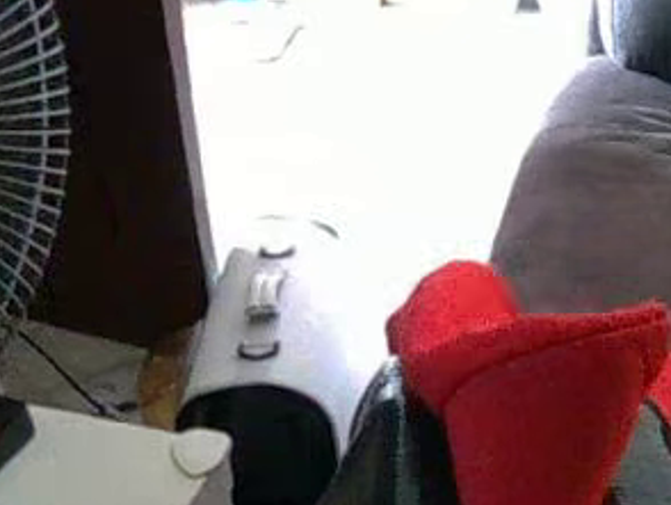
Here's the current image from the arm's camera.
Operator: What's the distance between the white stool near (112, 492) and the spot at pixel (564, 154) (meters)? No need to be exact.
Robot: Around 0.41 m.
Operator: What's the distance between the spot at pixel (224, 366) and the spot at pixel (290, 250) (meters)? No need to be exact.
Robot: Around 0.20 m.
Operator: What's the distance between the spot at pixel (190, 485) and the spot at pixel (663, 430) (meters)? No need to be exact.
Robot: Around 0.65 m.
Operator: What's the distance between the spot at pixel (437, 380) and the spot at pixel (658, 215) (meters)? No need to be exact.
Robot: Around 0.55 m.
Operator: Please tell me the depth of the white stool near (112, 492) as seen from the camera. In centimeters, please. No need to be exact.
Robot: Around 68 cm.
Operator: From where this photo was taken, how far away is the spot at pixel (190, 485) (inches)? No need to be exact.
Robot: Around 27 in.
